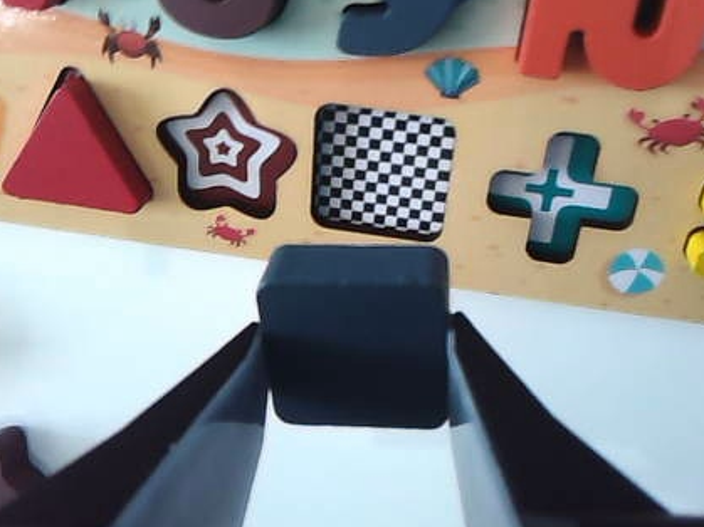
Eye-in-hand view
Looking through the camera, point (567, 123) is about 173 mm away.
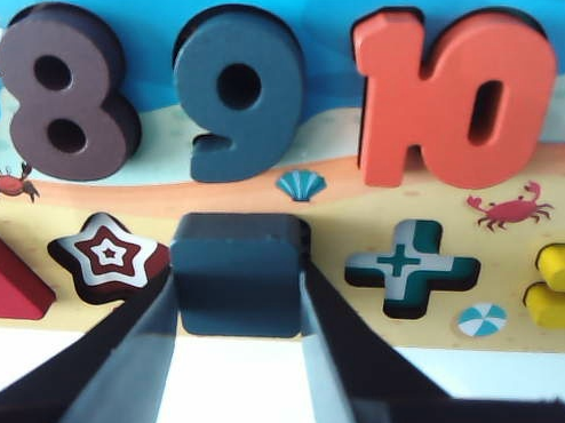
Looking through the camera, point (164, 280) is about 116 mm away.
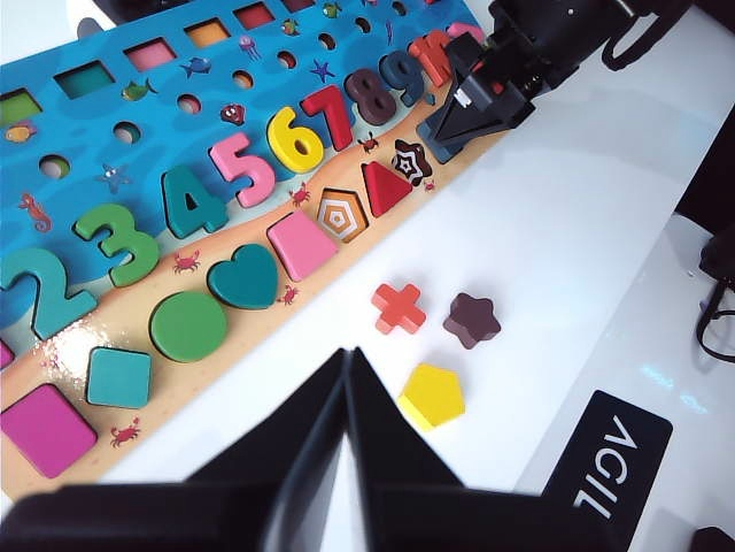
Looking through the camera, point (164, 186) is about 303 mm away.
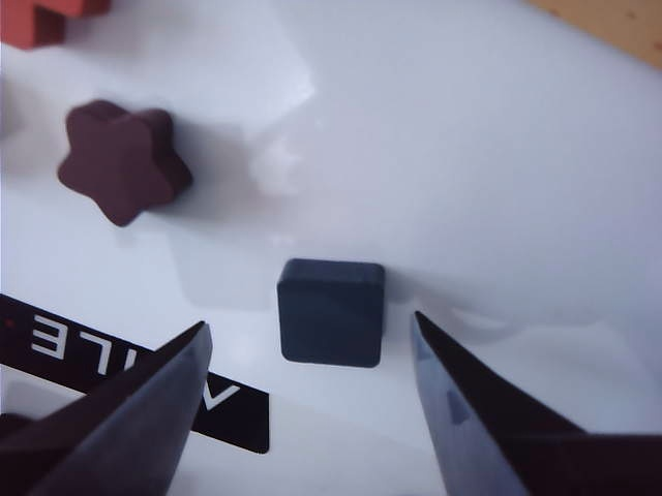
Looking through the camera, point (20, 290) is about 159 mm away.
